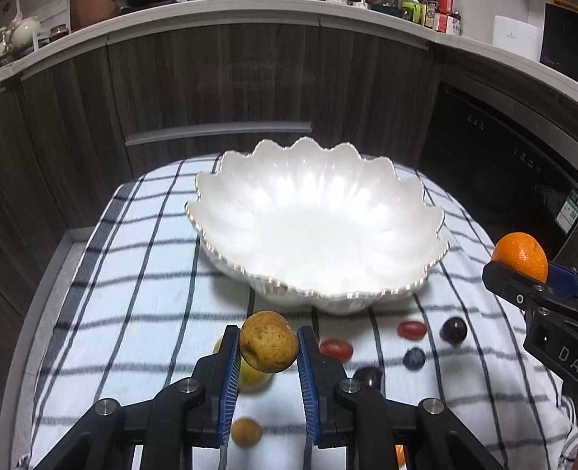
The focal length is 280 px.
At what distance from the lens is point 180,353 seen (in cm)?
21.0

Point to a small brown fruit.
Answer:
(246, 431)

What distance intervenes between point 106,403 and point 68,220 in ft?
3.784

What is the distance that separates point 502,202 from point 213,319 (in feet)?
2.300

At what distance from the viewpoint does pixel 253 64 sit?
0.659 m

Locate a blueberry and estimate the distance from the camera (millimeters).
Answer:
[414, 359], 210 millimeters

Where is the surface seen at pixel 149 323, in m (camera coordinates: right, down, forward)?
(-0.131, 0.081, 0.228)

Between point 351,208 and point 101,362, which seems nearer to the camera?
point 101,362

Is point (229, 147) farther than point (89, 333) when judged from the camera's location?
Yes

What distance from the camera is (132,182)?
402 millimetres

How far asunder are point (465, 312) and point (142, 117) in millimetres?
882

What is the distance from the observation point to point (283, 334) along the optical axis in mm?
104

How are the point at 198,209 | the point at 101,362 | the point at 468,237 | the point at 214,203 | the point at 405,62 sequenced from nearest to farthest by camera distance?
1. the point at 101,362
2. the point at 198,209
3. the point at 214,203
4. the point at 468,237
5. the point at 405,62

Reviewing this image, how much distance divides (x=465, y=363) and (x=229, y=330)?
0.798 feet

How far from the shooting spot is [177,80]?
2.122 feet

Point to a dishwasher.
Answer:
[520,168]

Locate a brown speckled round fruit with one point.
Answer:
(268, 341)

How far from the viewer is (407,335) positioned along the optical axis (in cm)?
23.6

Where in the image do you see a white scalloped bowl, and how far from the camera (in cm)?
(317, 227), 34.5 cm

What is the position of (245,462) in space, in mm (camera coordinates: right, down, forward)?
(-28, 161, 147)

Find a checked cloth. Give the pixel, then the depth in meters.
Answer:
(136, 317), 0.230 meters

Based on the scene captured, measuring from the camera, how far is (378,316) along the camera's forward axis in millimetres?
257

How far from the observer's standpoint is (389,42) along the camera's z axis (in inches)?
25.27
